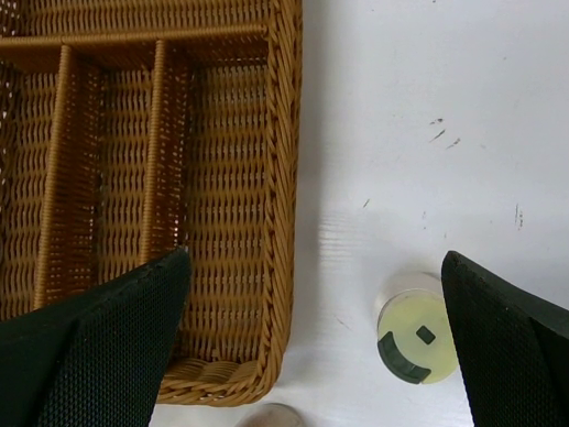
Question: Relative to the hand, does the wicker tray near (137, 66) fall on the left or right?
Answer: left

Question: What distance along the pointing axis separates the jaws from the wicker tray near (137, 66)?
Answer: 25.3 centimetres

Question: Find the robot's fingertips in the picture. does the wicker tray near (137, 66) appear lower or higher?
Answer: higher

